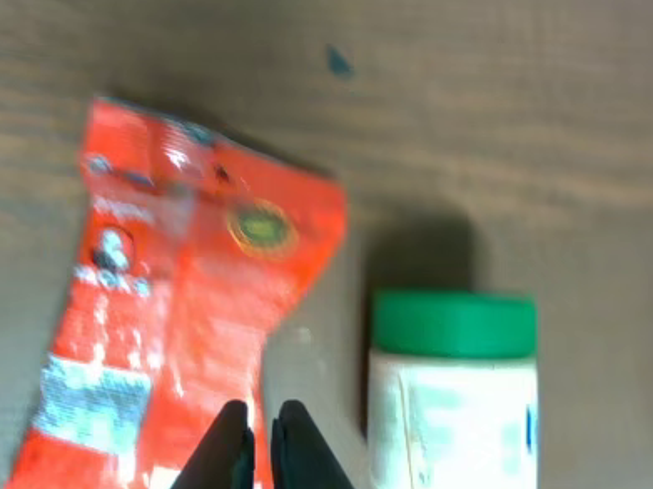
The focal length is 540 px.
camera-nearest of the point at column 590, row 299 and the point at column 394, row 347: point at column 394, row 347
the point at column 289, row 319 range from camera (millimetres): 252
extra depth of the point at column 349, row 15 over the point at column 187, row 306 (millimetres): 37
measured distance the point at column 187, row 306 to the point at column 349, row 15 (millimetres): 158
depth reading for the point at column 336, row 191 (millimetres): 256
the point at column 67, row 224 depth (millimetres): 222
